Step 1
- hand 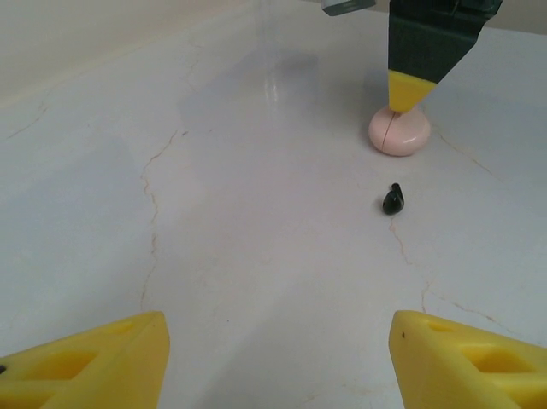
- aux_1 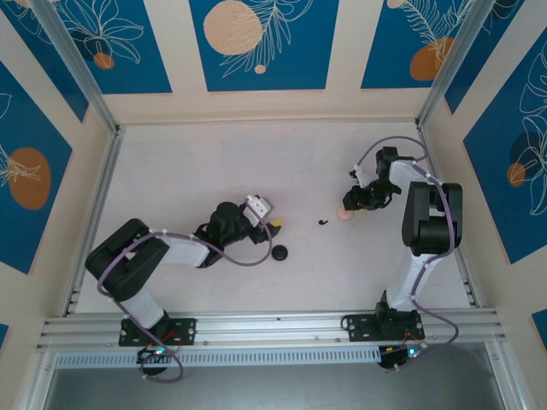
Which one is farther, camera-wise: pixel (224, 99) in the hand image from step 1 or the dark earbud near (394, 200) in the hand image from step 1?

pixel (224, 99) in the hand image from step 1

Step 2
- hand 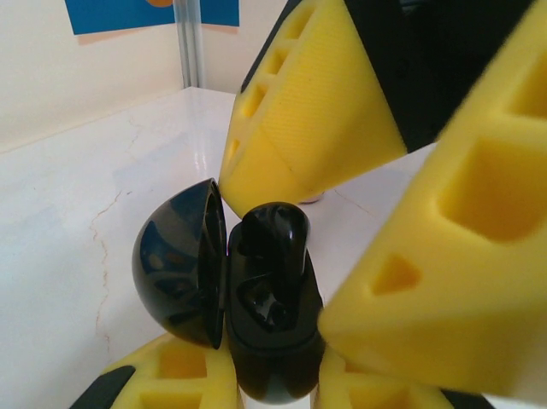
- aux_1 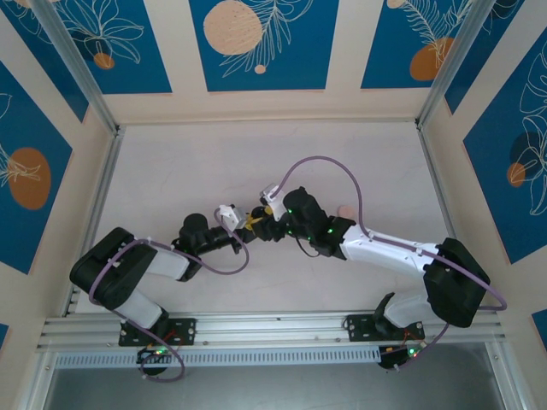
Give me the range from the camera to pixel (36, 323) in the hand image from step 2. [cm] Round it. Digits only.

23

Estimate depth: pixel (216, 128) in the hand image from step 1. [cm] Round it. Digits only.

33

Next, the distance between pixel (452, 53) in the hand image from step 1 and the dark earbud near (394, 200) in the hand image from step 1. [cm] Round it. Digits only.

11

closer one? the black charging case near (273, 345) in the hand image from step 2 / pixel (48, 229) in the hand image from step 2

black charging case near (273, 345) in the hand image from step 2

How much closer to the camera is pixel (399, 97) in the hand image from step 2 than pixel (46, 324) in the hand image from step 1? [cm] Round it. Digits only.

10

